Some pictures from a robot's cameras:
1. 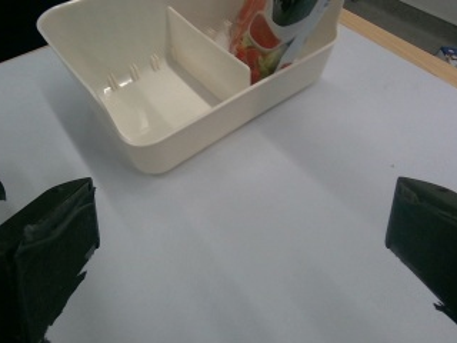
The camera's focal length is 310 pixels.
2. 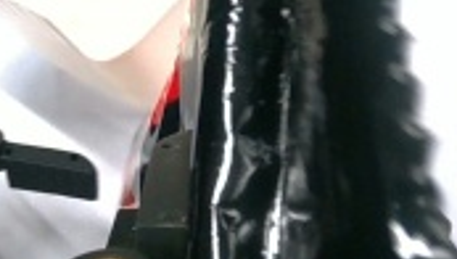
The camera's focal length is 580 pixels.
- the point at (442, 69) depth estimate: 251 mm
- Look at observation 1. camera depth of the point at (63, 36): 253 mm
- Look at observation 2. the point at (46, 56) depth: 376 mm
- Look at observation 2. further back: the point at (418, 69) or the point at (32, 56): the point at (32, 56)
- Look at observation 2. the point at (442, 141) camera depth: 231 mm
